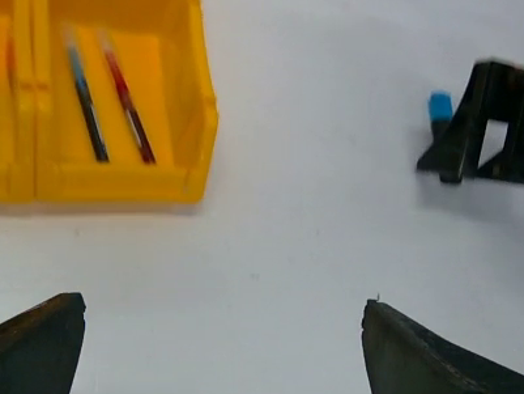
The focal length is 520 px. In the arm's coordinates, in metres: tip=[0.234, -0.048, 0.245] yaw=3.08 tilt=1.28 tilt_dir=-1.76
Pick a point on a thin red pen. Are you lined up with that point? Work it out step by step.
Thin red pen: pixel (131, 114)
Spot straight below the gripper: (101, 388)
Gap right in the picture: about 0.000 m
Gap up in the picture: about 0.212 m
Picture right, in the arm's axes = (cos(yaw), sin(yaw)) = (cos(3.08), sin(3.08)) = (-0.998, 0.062)
Picture up, in the arm's axes = (-sin(yaw), cos(yaw)) = (-0.062, -0.998)
Move = gap right * picture right + gap up * picture up = 0.000 * (-0.998, 0.062) + 0.212 * (-0.062, -0.998) = (-0.013, -0.212) m
Goal = tip + move = (0.234, -0.048) + (-0.013, -0.212) = (0.221, -0.260) m
Distance to move = sqrt((-0.013)^2 + (-0.212)^2) = 0.212 m
Lined up (within 0.02 m)? 0.212 >= 0.02, so no
